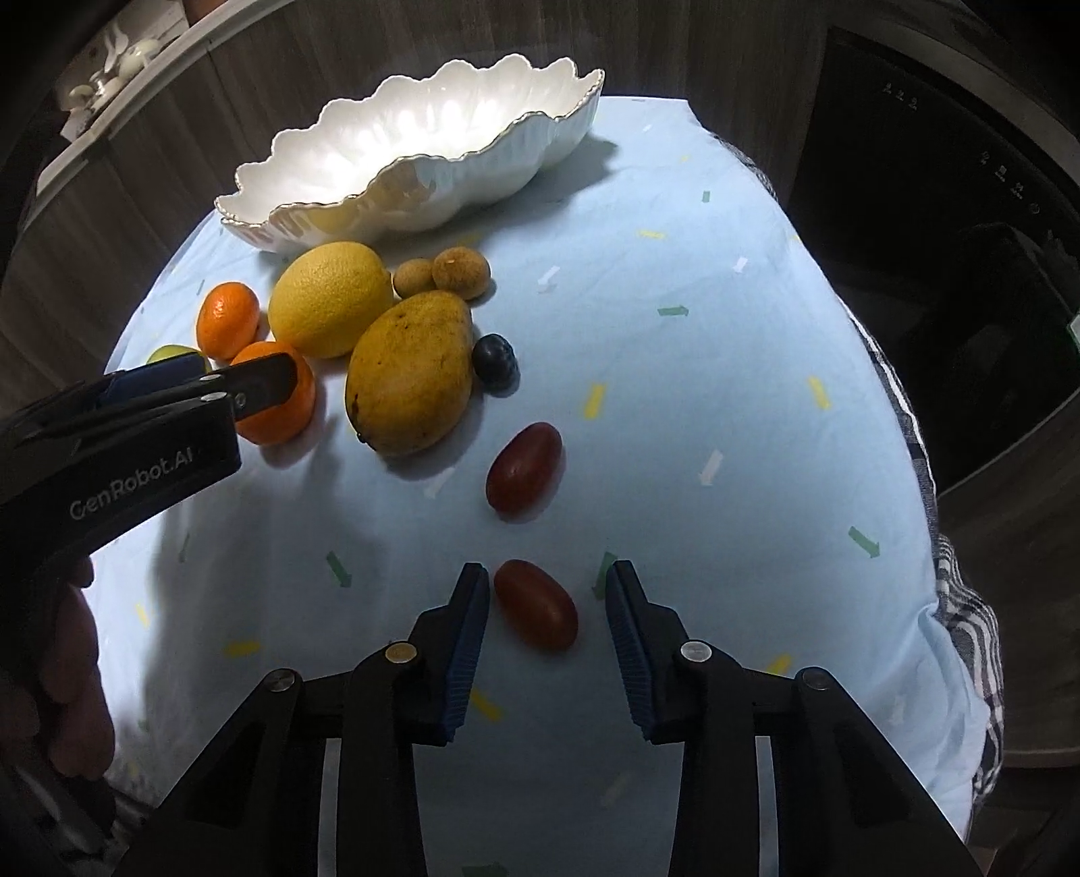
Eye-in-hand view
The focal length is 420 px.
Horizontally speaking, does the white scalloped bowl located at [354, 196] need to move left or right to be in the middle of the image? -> right
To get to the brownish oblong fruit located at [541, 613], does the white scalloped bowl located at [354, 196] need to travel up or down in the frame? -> down
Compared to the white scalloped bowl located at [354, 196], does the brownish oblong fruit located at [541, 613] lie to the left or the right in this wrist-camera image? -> right
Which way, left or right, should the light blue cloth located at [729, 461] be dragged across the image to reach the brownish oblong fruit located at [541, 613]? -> left
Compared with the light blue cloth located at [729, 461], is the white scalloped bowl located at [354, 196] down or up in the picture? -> up
